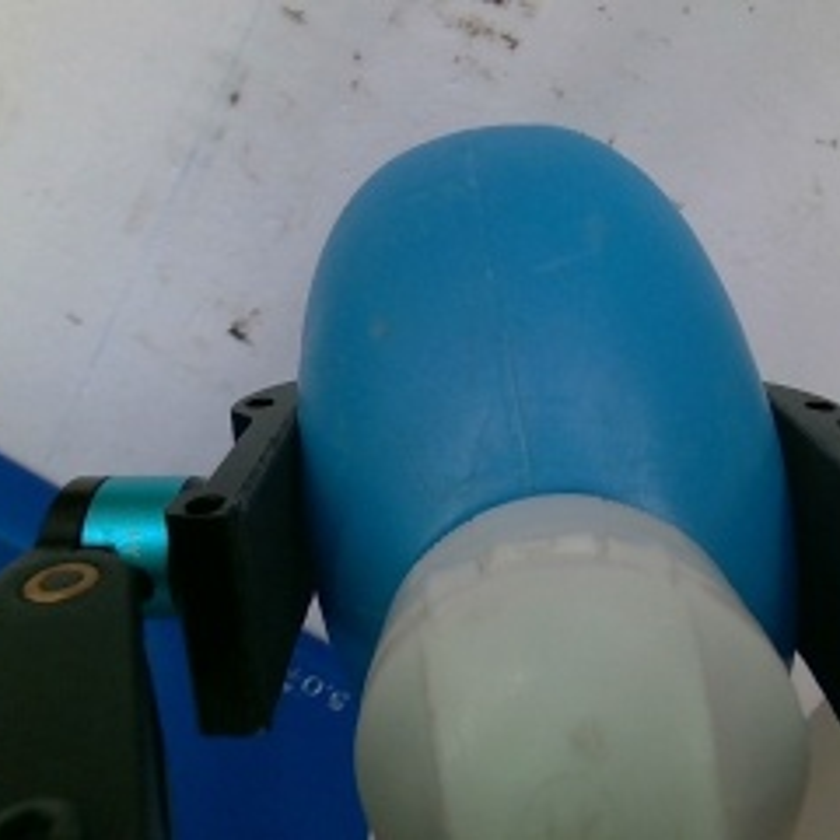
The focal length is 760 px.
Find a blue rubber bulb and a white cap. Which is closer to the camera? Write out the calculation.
Blue rubber bulb: at (530, 365), depth ≈ 8.3 cm
White cap: at (582, 708), depth ≈ 5.5 cm
Comparison: 5.5 < 8.3
Answer: white cap
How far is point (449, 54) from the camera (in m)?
0.240
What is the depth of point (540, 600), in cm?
6.0
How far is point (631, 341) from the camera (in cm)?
8.6
